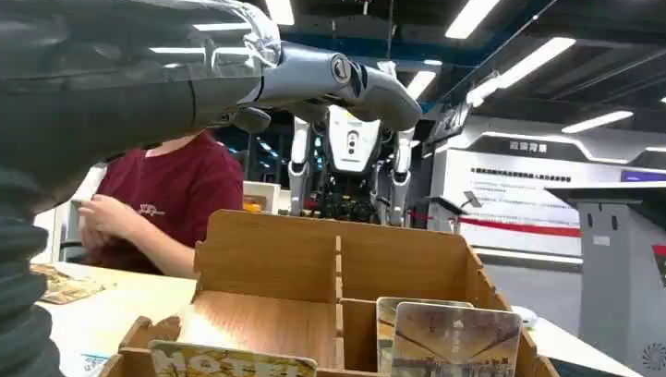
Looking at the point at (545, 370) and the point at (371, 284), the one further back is the point at (371, 284).
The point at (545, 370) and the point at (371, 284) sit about fourteen centimetres from each other.
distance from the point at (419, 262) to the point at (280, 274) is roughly ten centimetres
